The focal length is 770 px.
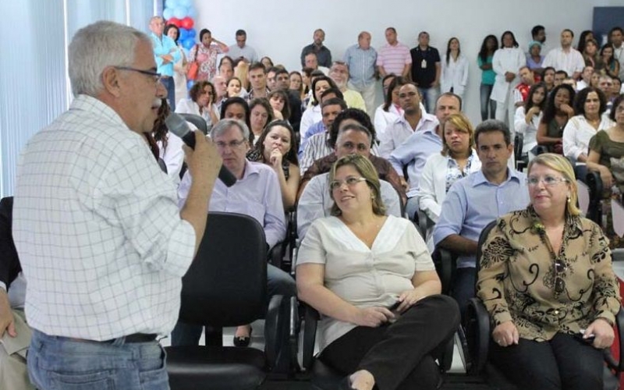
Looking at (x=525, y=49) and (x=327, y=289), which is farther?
(x=525, y=49)

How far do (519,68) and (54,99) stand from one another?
791 centimetres

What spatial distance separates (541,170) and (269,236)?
1.36m

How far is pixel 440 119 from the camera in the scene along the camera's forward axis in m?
5.04

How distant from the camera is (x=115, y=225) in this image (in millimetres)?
1434

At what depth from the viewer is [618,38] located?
1108 cm

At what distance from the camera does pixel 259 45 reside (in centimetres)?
1211

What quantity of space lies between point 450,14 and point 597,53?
2275 millimetres

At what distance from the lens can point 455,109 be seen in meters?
4.97

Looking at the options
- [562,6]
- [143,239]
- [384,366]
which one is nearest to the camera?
[143,239]

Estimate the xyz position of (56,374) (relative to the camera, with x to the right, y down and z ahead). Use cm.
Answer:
(-50, 35, 150)

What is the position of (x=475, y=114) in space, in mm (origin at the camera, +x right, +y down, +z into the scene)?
(2589, -1279, 12242)

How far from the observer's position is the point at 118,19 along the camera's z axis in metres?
8.02

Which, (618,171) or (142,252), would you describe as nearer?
(142,252)

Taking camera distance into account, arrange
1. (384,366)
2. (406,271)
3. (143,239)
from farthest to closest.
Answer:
(406,271) > (384,366) > (143,239)

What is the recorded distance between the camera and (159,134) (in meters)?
4.18

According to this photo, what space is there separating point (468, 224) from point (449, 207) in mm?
119

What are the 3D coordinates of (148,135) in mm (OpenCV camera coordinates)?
(-752, -275, 3557)

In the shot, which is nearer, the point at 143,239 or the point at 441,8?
the point at 143,239

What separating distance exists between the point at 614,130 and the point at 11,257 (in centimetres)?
382

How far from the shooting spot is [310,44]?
39.6ft

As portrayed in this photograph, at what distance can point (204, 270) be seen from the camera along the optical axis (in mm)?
2754

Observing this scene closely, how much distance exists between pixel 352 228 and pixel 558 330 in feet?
2.63
